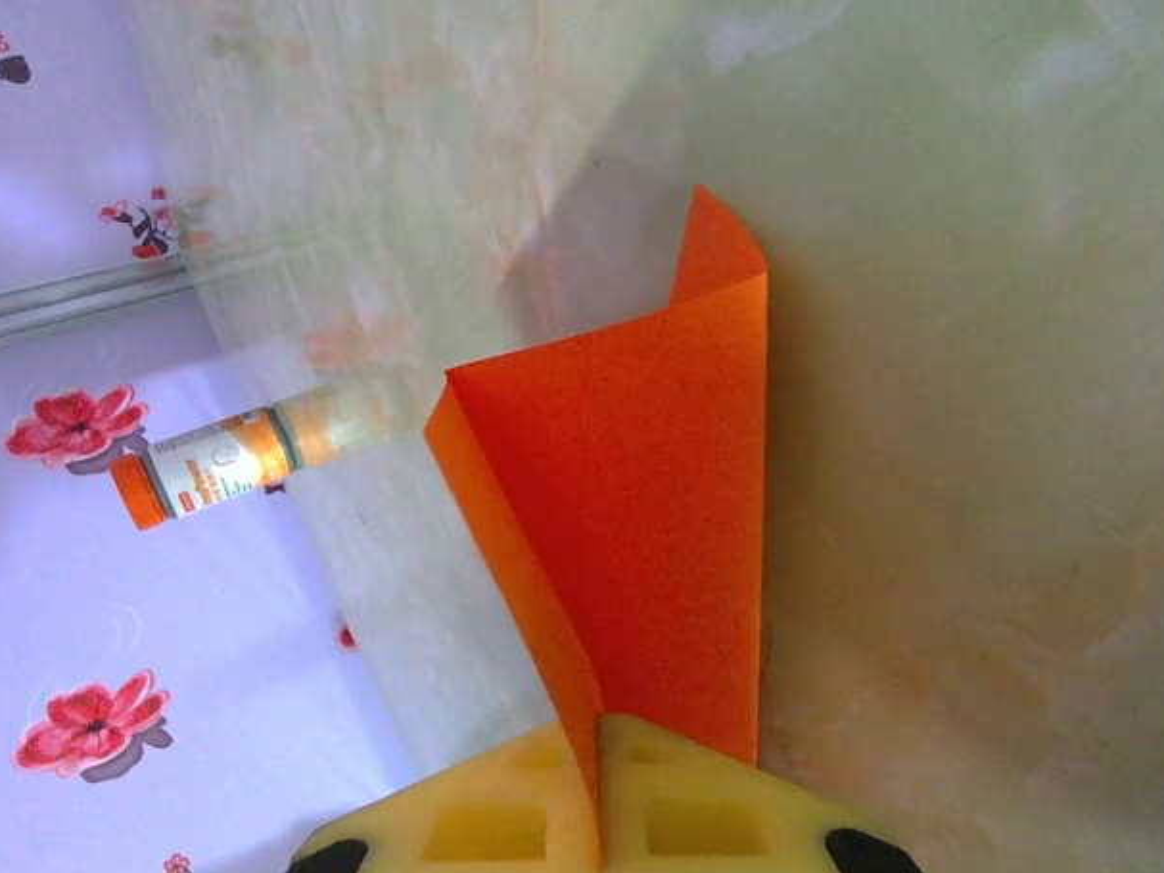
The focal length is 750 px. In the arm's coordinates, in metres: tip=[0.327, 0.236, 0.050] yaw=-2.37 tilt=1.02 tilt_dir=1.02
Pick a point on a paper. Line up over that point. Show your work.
Paper: at (654, 520)
Going straight down, the gripper lands at: (765, 652)
Offset right in the picture ~ -0.015 m
Offset up in the picture ~ 0.017 m
Picture right, in the arm's axes = (cos(yaw), sin(yaw)) = (cos(-2.37), sin(-2.37)) = (-0.717, -0.697)
Picture up, in the arm's axes = (-sin(yaw), cos(yaw)) = (0.697, -0.717)
Move = offset right * picture right + offset up * picture up = -0.015 * (-0.717, -0.697) + 0.017 * (0.697, -0.717) = (0.023, -0.002) m
New position = tip + move = (0.327, 0.236) + (0.023, -0.002) = (0.350, 0.234) m
Length of the move = sqrt(0.023**2 + (-0.002)**2) = 0.023 m
Lined up before the move (within 0.02 m)? 0.023 >= 0.02, so no
